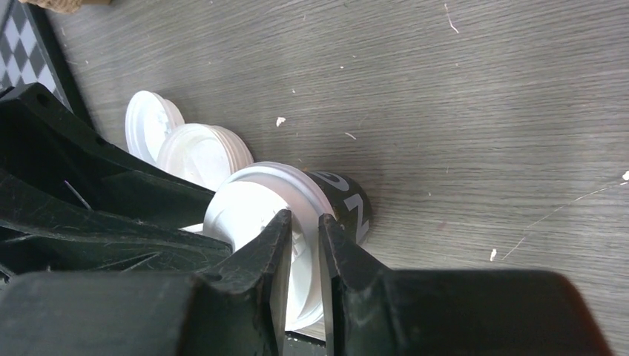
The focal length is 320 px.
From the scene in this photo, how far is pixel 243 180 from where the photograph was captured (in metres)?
0.163

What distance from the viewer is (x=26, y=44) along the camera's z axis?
1.418 ft

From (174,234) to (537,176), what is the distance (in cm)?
20.4

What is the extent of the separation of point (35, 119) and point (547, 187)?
272 mm

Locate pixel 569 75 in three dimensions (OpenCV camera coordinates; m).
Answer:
(0.140, -0.058, 0.172)

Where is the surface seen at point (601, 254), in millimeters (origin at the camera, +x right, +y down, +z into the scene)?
(161, 40, 175)

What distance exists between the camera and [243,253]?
95mm

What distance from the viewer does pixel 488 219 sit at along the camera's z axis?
201 mm

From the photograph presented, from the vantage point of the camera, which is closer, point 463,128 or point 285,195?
point 285,195

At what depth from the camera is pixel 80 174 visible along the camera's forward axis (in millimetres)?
172

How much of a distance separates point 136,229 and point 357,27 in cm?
19.0

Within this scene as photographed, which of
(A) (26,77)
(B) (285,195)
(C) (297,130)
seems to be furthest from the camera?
(A) (26,77)

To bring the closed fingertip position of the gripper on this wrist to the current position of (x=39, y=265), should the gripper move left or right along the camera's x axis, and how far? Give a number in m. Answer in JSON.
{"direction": "left", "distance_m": 0.118}

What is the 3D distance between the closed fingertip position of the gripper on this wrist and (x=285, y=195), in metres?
0.015

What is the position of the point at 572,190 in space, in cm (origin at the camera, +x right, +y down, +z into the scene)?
(14.7, 0.5, 17.8)

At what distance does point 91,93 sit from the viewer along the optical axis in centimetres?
40.7

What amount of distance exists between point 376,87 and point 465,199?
97mm

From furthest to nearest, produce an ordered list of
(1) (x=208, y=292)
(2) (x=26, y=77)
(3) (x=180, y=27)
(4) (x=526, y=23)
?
(2) (x=26, y=77) > (3) (x=180, y=27) > (4) (x=526, y=23) > (1) (x=208, y=292)

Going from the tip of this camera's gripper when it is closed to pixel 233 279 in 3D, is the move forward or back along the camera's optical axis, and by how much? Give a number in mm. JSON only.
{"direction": "back", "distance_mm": 76}

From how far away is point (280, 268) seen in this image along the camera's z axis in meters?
0.106

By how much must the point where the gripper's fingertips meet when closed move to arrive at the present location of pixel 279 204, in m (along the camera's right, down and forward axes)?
(-0.012, -0.007, 0.004)

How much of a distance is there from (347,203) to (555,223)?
0.121m

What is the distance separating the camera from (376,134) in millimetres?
230

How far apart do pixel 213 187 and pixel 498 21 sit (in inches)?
9.22

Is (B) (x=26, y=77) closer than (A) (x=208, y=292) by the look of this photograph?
No

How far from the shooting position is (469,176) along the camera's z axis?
0.667ft
